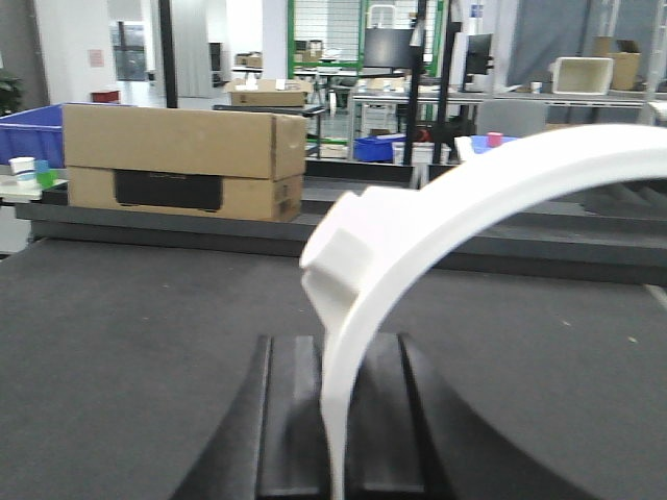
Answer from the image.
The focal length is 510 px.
(1) Find out if pixel (300,314) is farther than 180 centimeters from the camera
Answer yes or no.
Solution: no
(2) what is distance of pixel (469,253) to the camera
[cm]
Solution: 104.0 centimeters
(3) Okay, pixel (129,218) versus pixel (127,484): which one's closer to the camera?
Solution: pixel (127,484)
(4) What is the distance between pixel (127,484) and pixel (469,253), measured point to point in cm?
Solution: 73.2 centimeters
(5) Find the depth of pixel (641,351). [cm]
Solution: 79.5 centimeters
(6) Pixel (231,155): more than 70 centimeters from the lens or not? Answer yes or no.
Solution: yes
(7) Camera-to-pixel (46,399) range in cm?
Solution: 66.7 centimeters
